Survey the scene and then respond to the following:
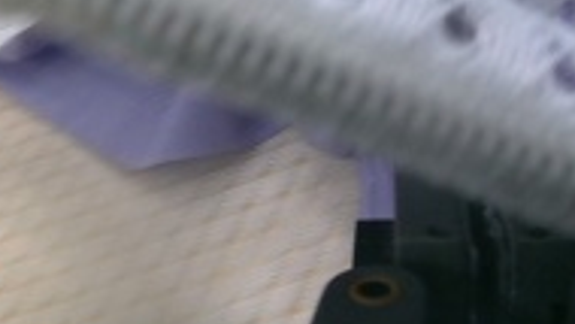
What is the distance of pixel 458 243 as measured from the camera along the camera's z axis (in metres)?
0.08

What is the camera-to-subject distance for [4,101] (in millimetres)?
181

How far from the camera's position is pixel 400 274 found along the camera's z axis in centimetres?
7.3

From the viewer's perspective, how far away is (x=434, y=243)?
0.08m

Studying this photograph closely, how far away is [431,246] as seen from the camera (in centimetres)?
7.7

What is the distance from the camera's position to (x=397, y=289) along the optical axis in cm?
7.0

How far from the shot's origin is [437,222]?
81 millimetres
